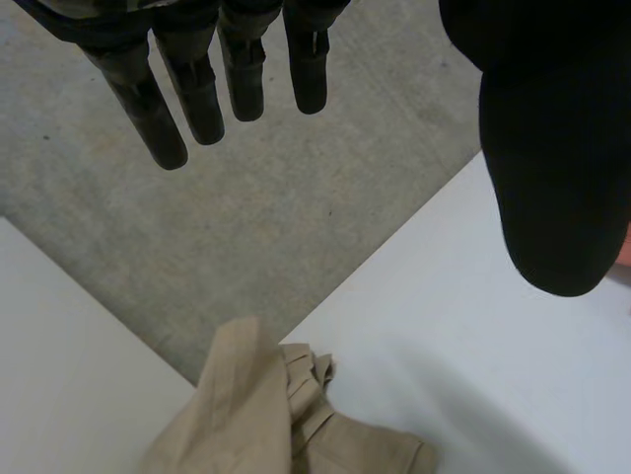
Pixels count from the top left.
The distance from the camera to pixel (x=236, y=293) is 632 mm.
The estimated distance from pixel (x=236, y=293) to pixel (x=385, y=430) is 394 mm.
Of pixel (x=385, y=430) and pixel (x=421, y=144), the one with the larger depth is pixel (x=421, y=144).
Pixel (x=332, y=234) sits 646 mm from the camera.
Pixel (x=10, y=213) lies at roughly 560 mm from the camera.
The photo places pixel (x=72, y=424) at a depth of 383 mm.
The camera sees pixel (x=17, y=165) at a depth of 554 mm.
